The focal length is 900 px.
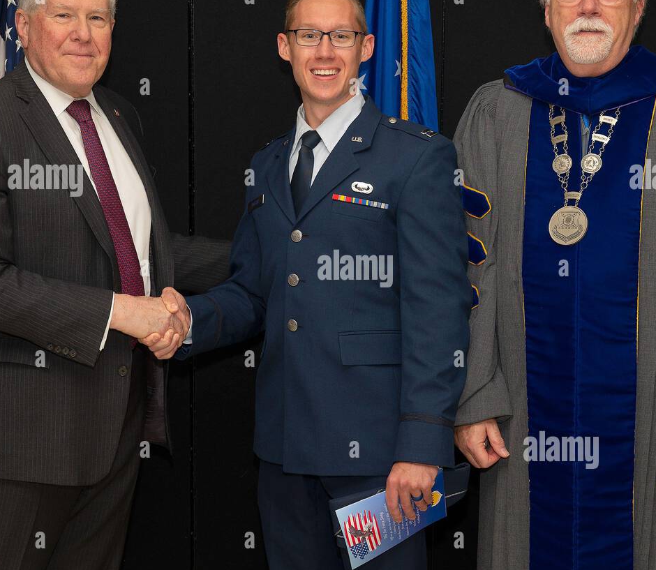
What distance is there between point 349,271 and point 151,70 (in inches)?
59.1

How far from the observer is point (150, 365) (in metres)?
2.97

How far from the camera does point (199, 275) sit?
3282 millimetres

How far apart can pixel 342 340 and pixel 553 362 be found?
0.65m

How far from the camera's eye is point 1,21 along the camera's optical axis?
3.34 meters

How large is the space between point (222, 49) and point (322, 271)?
1389mm

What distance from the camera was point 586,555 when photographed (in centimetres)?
269

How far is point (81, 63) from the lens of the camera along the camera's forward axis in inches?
108

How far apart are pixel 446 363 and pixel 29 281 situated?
122cm

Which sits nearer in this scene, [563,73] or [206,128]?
[563,73]

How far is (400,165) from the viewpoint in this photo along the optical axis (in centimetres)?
265

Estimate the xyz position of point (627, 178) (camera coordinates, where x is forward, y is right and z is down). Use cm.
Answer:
(265, 89, -31)

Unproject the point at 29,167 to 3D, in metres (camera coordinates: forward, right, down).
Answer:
(2.65, -0.87, -0.34)

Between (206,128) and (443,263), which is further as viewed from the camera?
(206,128)

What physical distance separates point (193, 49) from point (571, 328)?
1.91m

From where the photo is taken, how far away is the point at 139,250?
9.46 ft

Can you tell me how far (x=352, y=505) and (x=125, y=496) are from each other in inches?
33.7

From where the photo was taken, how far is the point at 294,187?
281cm

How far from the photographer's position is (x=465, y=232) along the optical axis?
2.67m

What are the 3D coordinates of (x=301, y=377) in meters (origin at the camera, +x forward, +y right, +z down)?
(2.67, -0.08, 0.27)
